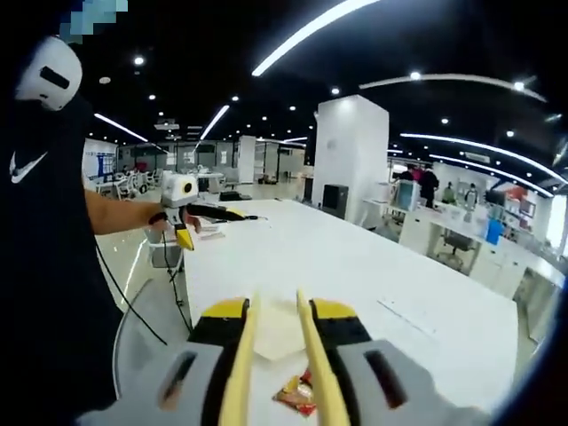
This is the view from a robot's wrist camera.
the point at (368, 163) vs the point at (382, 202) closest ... The point at (382, 202)
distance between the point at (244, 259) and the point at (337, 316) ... 0.75 metres
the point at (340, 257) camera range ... 0.85 metres
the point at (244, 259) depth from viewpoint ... 0.79 metres
